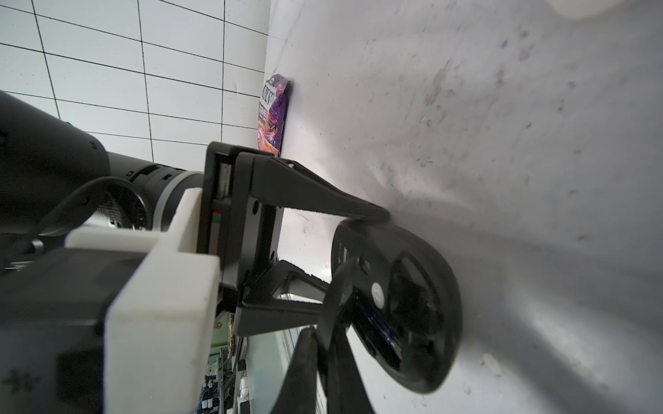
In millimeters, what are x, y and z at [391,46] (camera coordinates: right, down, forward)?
(43, -94, 146)

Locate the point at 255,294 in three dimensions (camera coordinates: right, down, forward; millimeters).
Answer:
(-41, 50, 142)

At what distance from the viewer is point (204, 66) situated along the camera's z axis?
57.2cm

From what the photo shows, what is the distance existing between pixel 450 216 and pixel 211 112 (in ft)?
2.17

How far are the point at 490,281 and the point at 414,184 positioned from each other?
2.16 inches

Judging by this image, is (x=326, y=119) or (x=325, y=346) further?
(x=326, y=119)

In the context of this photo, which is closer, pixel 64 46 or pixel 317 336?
pixel 317 336

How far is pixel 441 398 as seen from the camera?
107 mm

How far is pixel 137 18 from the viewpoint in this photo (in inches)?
19.66

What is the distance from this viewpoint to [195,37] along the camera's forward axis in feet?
1.79

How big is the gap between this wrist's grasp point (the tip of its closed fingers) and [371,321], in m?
0.02

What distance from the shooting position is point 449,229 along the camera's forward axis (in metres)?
0.11

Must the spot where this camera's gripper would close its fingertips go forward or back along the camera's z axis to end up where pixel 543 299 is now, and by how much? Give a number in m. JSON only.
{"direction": "back", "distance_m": 0.019}

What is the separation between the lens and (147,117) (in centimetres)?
57.4

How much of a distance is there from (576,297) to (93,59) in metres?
0.79

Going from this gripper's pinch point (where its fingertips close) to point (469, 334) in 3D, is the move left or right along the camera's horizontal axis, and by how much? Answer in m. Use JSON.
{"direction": "right", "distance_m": 0.061}

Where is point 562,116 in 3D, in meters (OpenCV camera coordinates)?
(0.075, -0.026, 0.073)

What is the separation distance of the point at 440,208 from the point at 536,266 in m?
0.04

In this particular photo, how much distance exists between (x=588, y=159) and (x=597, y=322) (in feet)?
0.14

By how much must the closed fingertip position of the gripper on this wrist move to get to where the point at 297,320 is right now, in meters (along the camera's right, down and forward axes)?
(-0.016, 0.012, 0.042)

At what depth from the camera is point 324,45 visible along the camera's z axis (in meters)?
0.24

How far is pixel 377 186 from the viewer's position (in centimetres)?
15.5

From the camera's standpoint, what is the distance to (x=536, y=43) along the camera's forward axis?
3.12 inches

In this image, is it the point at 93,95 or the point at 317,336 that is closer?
the point at 317,336

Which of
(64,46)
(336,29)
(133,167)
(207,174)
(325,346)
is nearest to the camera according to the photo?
(325,346)

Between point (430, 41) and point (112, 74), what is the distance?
0.69 metres

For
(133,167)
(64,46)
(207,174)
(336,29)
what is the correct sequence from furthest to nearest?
1. (64,46)
2. (336,29)
3. (133,167)
4. (207,174)
